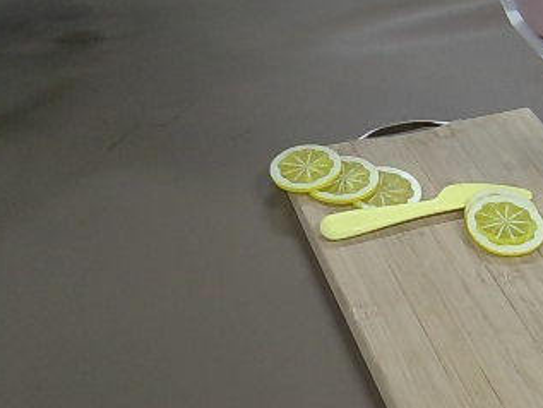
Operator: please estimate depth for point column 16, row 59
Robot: 813 mm
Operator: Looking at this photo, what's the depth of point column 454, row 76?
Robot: 780 mm
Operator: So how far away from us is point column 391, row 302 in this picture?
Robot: 534 mm
